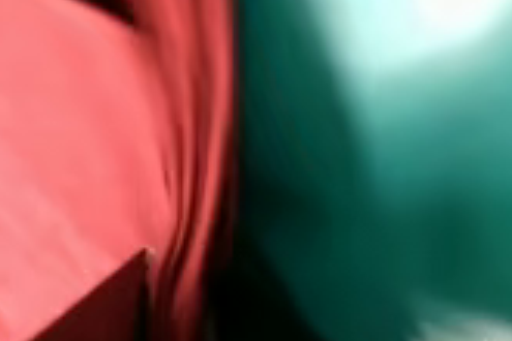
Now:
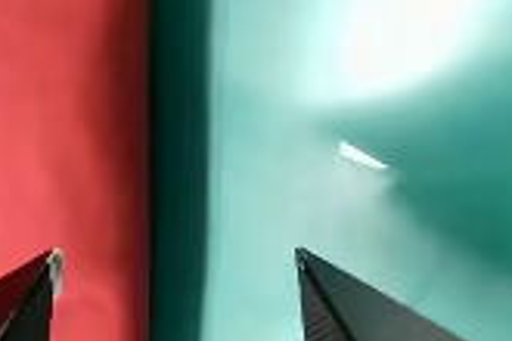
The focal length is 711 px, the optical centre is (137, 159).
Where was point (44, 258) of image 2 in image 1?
on the gripper
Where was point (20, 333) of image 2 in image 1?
on the gripper
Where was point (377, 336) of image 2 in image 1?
on the gripper
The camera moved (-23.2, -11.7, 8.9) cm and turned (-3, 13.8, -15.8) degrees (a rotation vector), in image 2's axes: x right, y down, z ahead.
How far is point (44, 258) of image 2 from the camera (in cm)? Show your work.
Match in image 1: it moves with the camera, so can't triangulate
Depth by eye ≈ 15.8 cm
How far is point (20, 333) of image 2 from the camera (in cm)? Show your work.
Match in image 1: it moves with the camera, so can't triangulate
Depth by eye ≈ 13.8 cm
